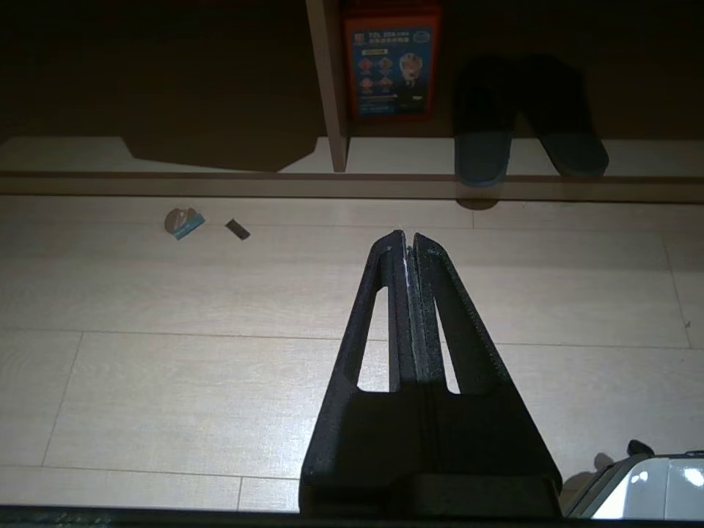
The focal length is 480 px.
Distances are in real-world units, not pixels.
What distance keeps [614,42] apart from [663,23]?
106 mm

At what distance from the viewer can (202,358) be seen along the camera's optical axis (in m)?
0.73

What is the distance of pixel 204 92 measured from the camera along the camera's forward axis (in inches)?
33.56

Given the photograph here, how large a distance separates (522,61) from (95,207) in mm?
802

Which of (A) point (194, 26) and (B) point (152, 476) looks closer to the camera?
(B) point (152, 476)

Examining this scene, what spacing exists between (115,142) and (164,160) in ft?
0.33

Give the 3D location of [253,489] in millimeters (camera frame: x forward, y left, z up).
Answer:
(643, 134, -307)

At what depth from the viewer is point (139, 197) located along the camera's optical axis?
0.86m

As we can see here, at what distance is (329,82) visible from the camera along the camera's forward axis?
605mm

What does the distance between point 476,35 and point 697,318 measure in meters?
0.61

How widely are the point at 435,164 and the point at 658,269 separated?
39.4 cm

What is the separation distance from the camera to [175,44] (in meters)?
0.90

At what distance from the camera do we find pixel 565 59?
831mm

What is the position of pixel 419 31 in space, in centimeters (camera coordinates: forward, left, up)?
(66.2, -9.4, 32.5)

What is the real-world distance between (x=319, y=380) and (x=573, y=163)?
0.51 meters

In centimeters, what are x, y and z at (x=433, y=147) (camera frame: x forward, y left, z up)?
(77.7, -13.4, 19.0)

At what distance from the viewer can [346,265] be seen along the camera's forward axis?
779mm

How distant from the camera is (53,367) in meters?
0.74

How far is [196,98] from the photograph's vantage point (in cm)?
84.8
